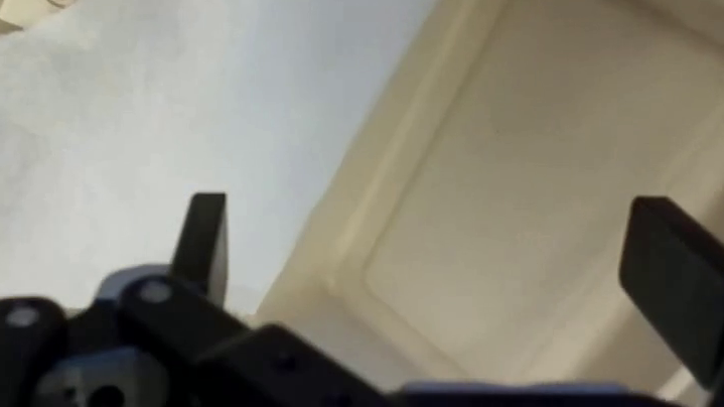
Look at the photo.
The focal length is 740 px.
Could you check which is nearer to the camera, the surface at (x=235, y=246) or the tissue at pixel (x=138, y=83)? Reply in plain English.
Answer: The tissue at pixel (x=138, y=83) is the nearer one.
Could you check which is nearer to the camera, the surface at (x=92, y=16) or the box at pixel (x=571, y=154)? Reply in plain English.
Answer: The surface at (x=92, y=16) is the nearer one.
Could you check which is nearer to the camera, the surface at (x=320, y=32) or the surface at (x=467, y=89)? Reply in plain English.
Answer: The surface at (x=320, y=32) is the nearer one.
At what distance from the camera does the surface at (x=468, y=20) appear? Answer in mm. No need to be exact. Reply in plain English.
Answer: Around 274 mm.
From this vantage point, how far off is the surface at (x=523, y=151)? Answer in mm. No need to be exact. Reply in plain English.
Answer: The depth is 281 mm.
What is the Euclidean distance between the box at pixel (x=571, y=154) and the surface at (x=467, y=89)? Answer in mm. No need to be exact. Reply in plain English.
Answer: Looks like 45 mm.
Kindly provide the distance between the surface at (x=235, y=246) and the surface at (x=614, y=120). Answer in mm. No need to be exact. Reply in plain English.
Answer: Looks like 141 mm.
